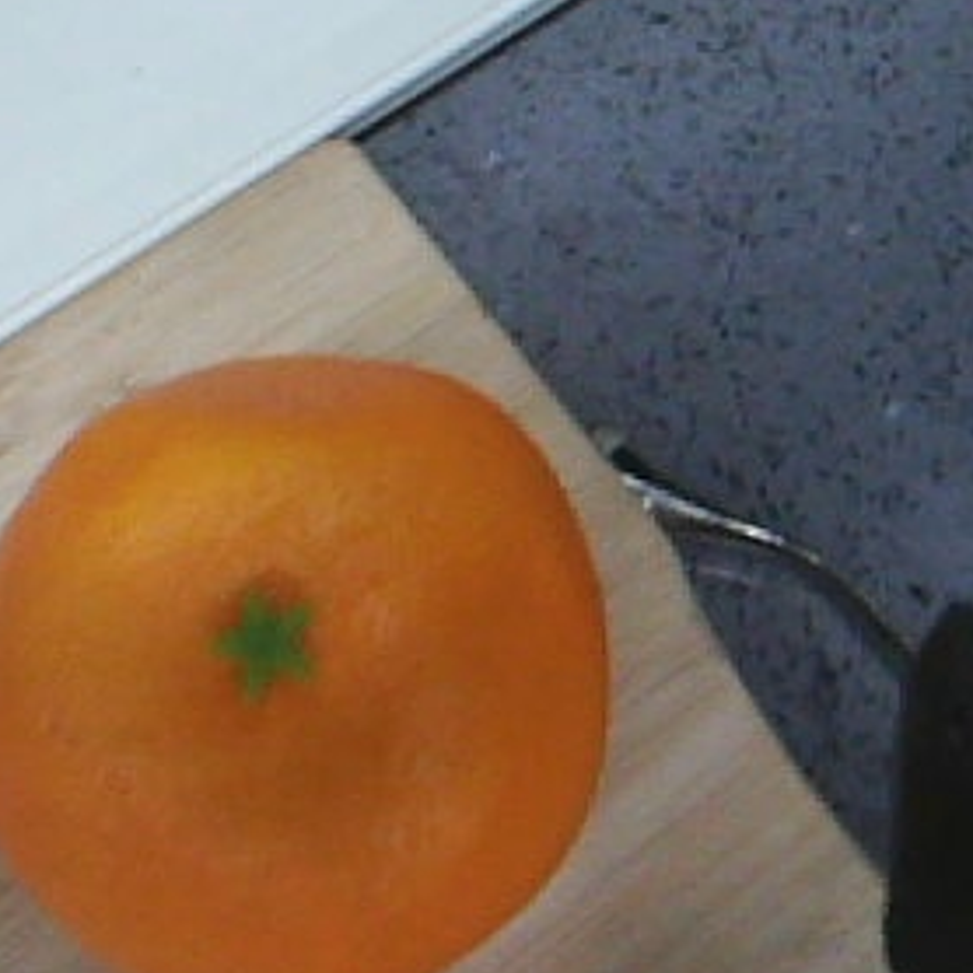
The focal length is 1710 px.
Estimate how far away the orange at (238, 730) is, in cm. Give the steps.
Actual size ≈ 7.5 cm
Opposite edges: (54, 915), (531, 437)
Size in pixels = sqrt((531 - 54)^2 + (915 - 437)^2) = 675 px
Depth = focal length * actual size / size in pixels = 1710 * 7.5 / 675 = 19.0 cm
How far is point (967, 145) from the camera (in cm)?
26.7
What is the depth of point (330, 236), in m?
0.252
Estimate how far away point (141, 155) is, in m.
0.273
